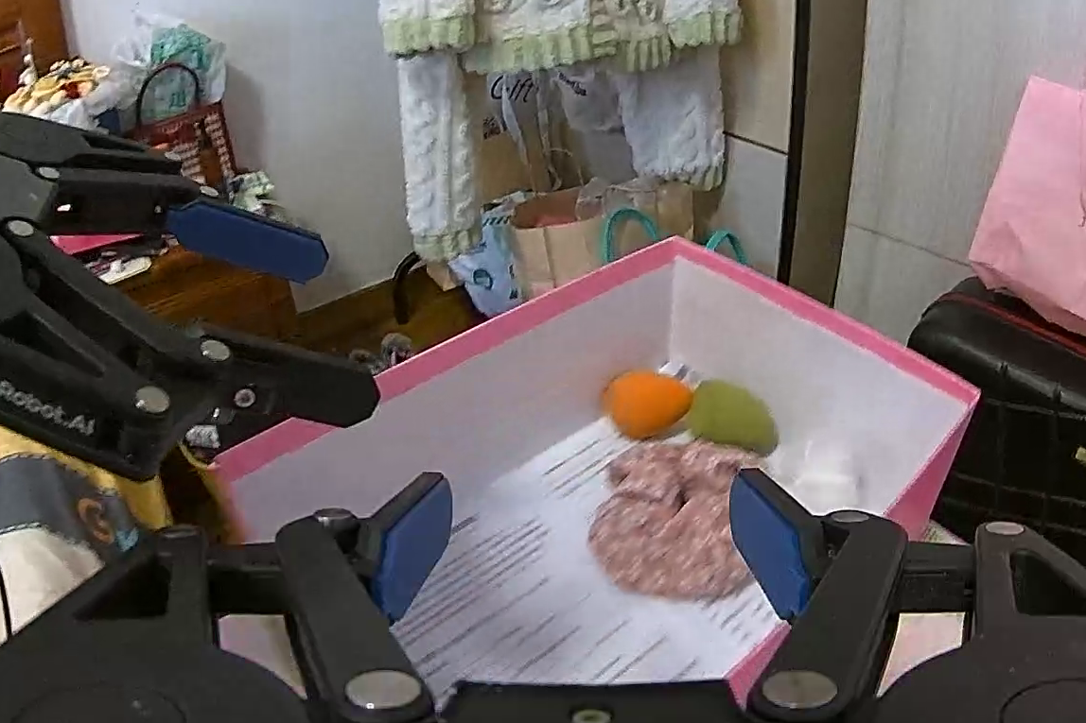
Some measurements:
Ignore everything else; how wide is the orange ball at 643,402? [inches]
I'd put it at 1.8in.
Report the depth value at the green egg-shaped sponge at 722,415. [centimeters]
It's roughly 39.4cm from the lens.
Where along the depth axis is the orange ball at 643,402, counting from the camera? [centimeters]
I'd say 41.3cm.
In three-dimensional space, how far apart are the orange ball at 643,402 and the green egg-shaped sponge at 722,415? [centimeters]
That's roughly 4.8cm.
